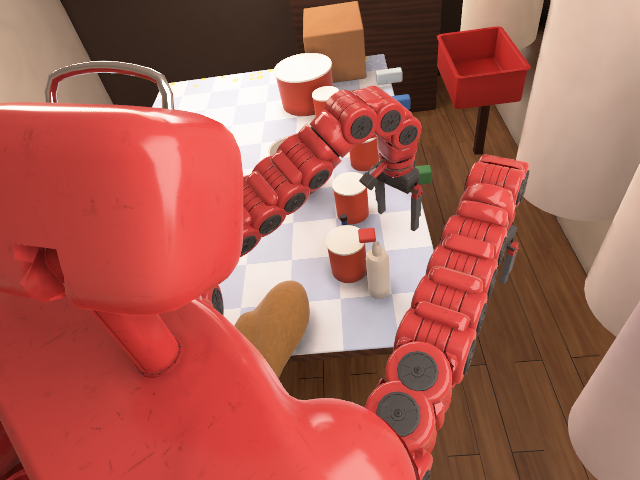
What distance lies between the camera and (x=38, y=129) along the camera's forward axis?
0.267 metres

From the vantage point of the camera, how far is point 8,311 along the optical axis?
0.479 meters

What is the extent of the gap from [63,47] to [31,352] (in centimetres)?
356.6

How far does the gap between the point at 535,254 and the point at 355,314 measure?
1415 mm

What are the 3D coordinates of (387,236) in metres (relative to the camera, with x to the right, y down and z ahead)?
(0.238, -0.012, 1.608)

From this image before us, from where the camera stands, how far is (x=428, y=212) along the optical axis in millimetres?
2690

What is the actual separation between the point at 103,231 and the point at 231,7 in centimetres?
356.0

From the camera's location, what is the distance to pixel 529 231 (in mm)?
2488

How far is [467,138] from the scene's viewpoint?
10.263 ft

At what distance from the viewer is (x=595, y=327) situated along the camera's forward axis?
80.84 inches

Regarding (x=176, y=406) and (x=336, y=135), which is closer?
(x=176, y=406)

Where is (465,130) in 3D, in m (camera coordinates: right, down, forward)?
(1.020, -0.767, 3.194)

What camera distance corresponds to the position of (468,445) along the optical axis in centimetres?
178.5

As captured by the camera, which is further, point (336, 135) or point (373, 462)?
point (336, 135)

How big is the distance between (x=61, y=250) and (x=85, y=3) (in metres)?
3.818

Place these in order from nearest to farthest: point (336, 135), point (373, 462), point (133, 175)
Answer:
point (133, 175), point (373, 462), point (336, 135)

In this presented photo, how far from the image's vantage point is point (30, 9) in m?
2.962

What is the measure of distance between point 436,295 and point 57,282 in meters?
0.464

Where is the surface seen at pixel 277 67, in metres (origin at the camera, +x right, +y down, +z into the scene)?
(-0.206, -0.835, 2.207)

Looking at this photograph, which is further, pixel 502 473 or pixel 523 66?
pixel 523 66

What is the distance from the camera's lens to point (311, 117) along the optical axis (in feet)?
7.249

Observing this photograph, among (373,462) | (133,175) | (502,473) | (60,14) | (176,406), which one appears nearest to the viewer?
(133,175)
